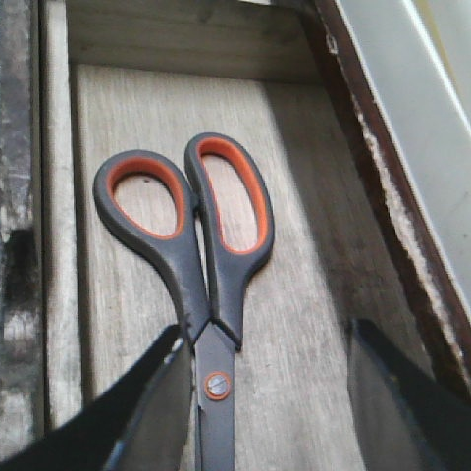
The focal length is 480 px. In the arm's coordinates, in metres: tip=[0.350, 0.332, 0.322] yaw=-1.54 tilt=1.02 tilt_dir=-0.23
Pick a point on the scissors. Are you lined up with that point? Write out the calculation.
Scissors: at (210, 318)
Going straight down, the gripper lands at: (194, 428)
Gap right in the image ≈ 0.001 m
Gap up in the image ≈ 0.039 m
Image right, in the arm's axes = (cos(yaw), sin(yaw)) = (cos(-1.54), sin(-1.54)) = (0.031, -1.000)
Image up, in the arm's axes = (-sin(yaw), cos(yaw)) = (1.000, 0.031)
Move = gap right × image right + gap up × image up = 0.001 × (0.031, -1.000) + 0.039 × (1.000, 0.031) = (0.039, 0.000) m
Target = tip + move = (0.350, 0.332) + (0.039, 0.000) = (0.389, 0.332) m
Length of the move = √(0.039² + 0.000²) = 0.039 m
Lined up (within 0.02 m)? 0.039 ≥ 0.02, so no
